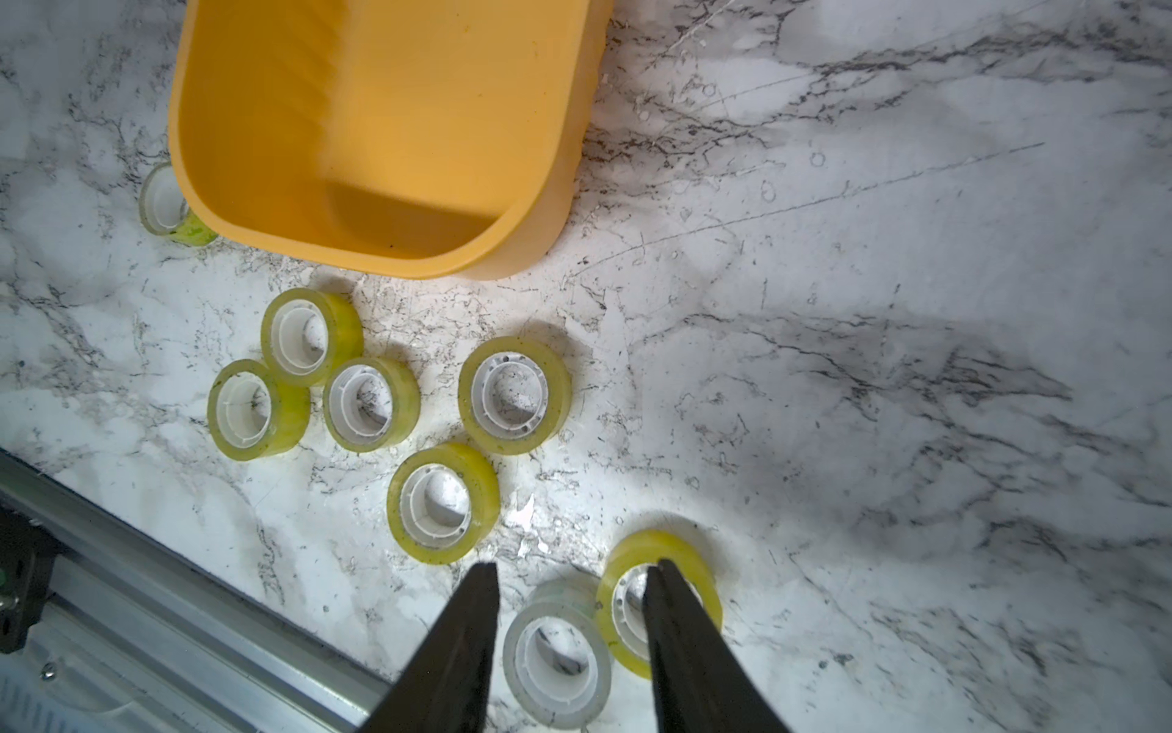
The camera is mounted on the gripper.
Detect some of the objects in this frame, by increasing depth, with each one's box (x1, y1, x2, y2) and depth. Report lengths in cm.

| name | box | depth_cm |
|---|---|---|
| yellow tape roll | [595, 530, 722, 679] | 16.7 |
| white tape roll | [503, 581, 612, 729] | 18.8 |
| yellow tape roll | [458, 337, 572, 455] | 19.7 |
| yellow tape roll | [387, 443, 500, 564] | 20.4 |
| yellow plastic bin | [170, 0, 612, 279] | 21.3 |
| yellow tape roll | [323, 357, 420, 453] | 21.5 |
| yellow tape roll | [261, 288, 363, 387] | 22.5 |
| yellow tape roll | [207, 359, 310, 461] | 22.7 |
| yellow tape roll | [139, 162, 218, 246] | 23.7 |

